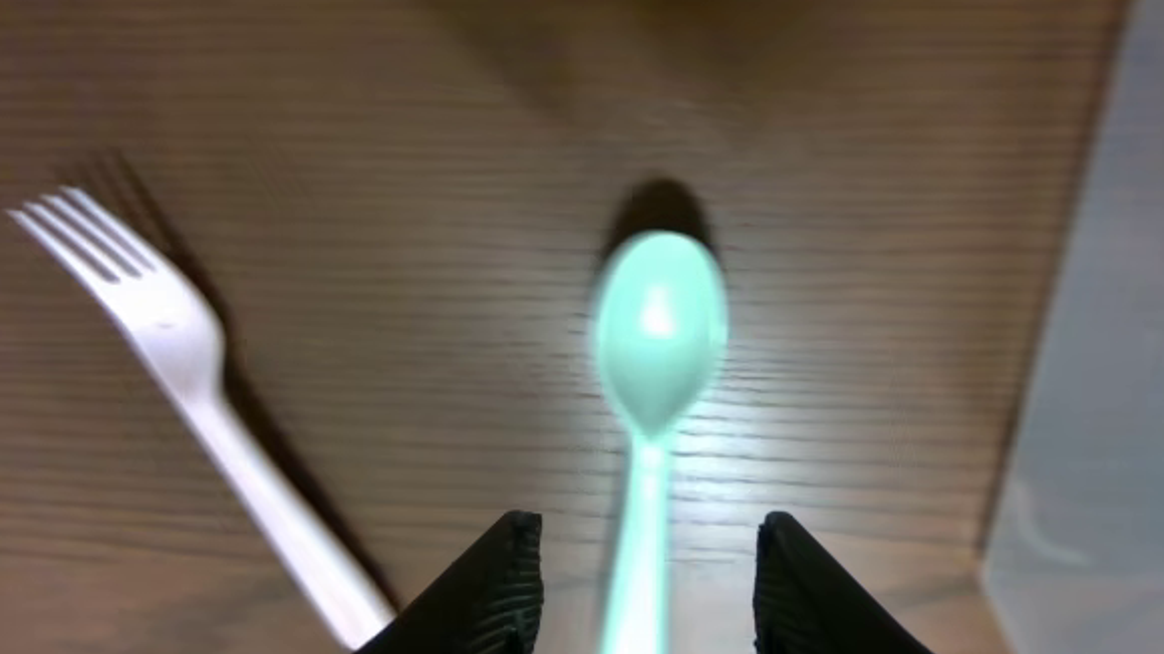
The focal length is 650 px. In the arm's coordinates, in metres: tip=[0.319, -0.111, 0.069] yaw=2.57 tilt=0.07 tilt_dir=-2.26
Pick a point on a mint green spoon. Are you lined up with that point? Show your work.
Mint green spoon: pixel (661, 301)
Going straight down, the gripper lands at: (627, 343)
Gap right in the picture ≈ 0.007 m
Gap up in the picture ≈ 0.011 m
Picture right, in the arm's axes = (cos(yaw), sin(yaw)) = (cos(2.57), sin(2.57)) = (-0.841, 0.541)
Picture up, in the arm's axes = (-sin(yaw), cos(yaw)) = (-0.541, -0.841)
Move = gap right * picture right + gap up * picture up = 0.007 * (-0.841, 0.541) + 0.011 * (-0.541, -0.841) = (-0.012, -0.005) m
Target = tip + move = (0.319, -0.111) + (-0.012, -0.005) = (0.307, -0.116) m
Distance to move = sqrt((-0.012)^2 + (-0.005)^2) = 0.013 m
Lined up (within 0.02 m)? 0.013 < 0.02, so yes
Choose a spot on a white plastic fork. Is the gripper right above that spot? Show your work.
White plastic fork: pixel (147, 295)
Going straight down, the gripper lands at: (627, 343)
Gap right in the picture ≈ -0.121 m
Gap up in the picture ≈ 0.008 m
Picture right, in the arm's axes = (cos(yaw), sin(yaw)) = (cos(2.57), sin(2.57)) = (-0.841, 0.541)
Picture up, in the arm's axes = (-sin(yaw), cos(yaw)) = (-0.541, -0.841)
Move = gap right * picture right + gap up * picture up = -0.121 * (-0.841, 0.541) + 0.008 * (-0.541, -0.841) = (0.097, -0.072) m
Target = tip + move = (0.319, -0.111) + (0.097, -0.072) = (0.416, -0.183) m
Distance to move = sqrt(0.097^2 + (-0.072)^2) = 0.121 m
Lined up (within 0.02 m)? 0.121 >= 0.02, so no
